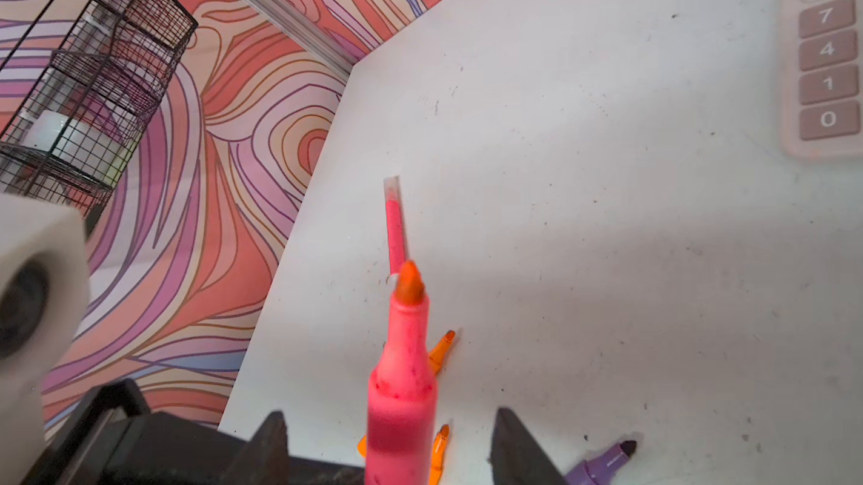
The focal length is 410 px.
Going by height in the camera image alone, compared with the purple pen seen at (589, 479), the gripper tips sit higher.
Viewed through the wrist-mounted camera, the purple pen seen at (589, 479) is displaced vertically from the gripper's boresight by 4.4 inches down.
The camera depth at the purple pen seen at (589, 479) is 7.7 inches.
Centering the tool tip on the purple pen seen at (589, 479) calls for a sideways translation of 4.0 inches right.
